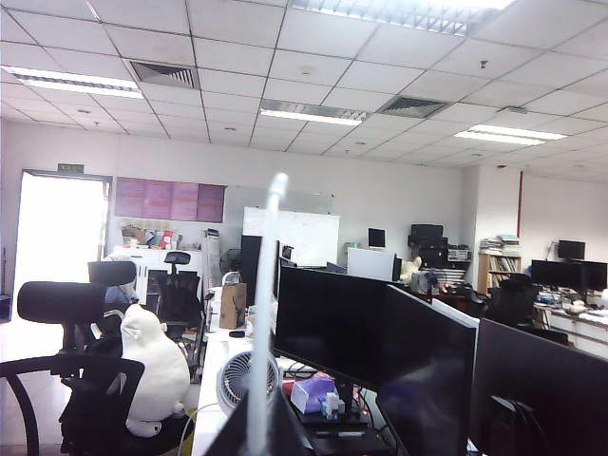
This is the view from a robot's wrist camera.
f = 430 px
The difference in camera distance, the spot at [113, 412] minus the spot at [268, 431], is 5.4 ft.
Seen from the camera, the spot at [301, 312] lies at a depth of 5.1 ft.
The camera is separated from the spot at [402, 383] by 3.4 ft.
The z-distance from the camera to the spot at [329, 82] is 13.1 ft.
Comparing the spot at [576, 216] with the spot at [365, 87], the nearer to the camera is the spot at [365, 87].
The 3D distance between the spot at [365, 87] and the spot at [301, 312] comes to 10.0 ft.
